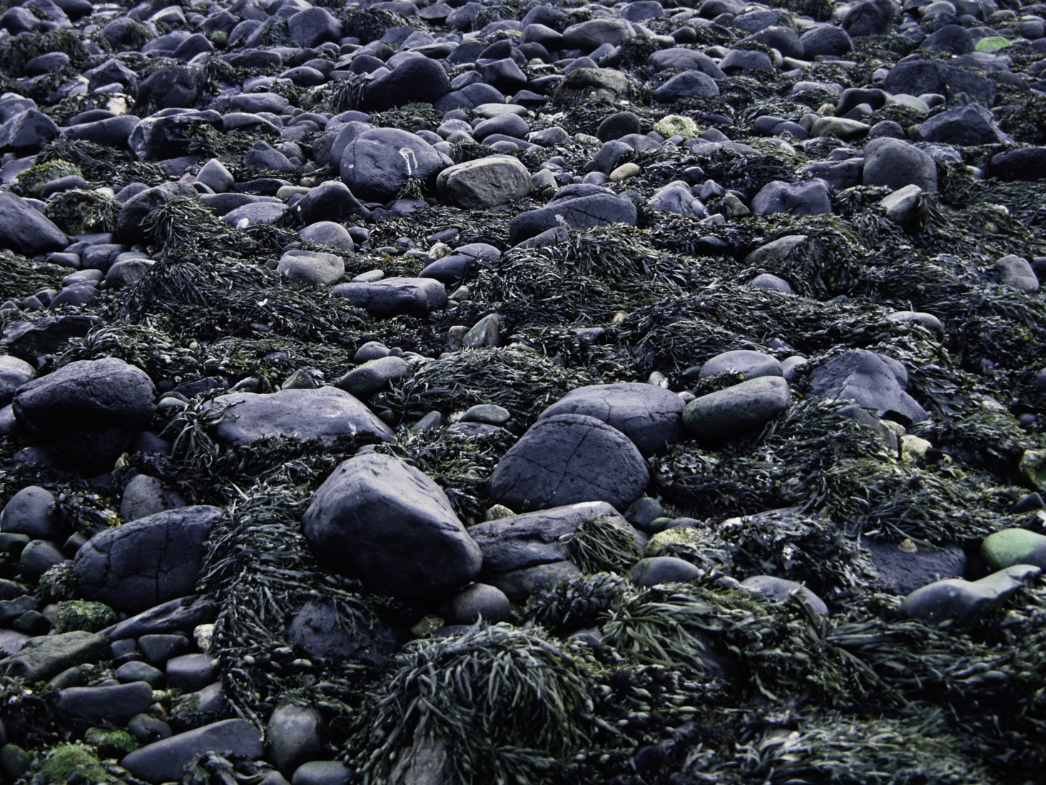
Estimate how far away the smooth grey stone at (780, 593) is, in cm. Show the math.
Edges: (741, 584), (827, 608)
Actual span ≈ 25.9 cm
Span in the image = √((827 − 741)² + (608 − 584)²) = 89 px
Focal length ≈ 890 px
Distance = focal length × actual span ÷ span in the image = 890 × 25.9 ÷ 89 = 259.0 cm
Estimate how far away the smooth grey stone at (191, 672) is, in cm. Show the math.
Edges: (165, 671), (216, 671)
Actual span ≈ 14.8 cm
Span in the image = 216 − 165 = 51 px
Distance = focal length × actual span ÷ span in the image = 890 × 14.8 ÷ 51 = 258.3 cm
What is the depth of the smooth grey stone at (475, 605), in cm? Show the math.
Edges: (448, 605), (510, 604)
Actual span ≈ 18.6 cm
Span in the image = √((510 − 448)² + (605 − 604)²) = 62 px
Distance = focal length × actual span ÷ span in the image = 890 × 18.6 ÷ 62 = 267.0 cm
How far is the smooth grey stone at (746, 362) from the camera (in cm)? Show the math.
Edges: (700, 370), (783, 370)
Actual span ≈ 35.0 cm
Span in the image = 783 − 700 = 83 px
Distance = focal length × actual span ÷ span in the image = 890 × 35.0 ÷ 83 = 375.3 cm
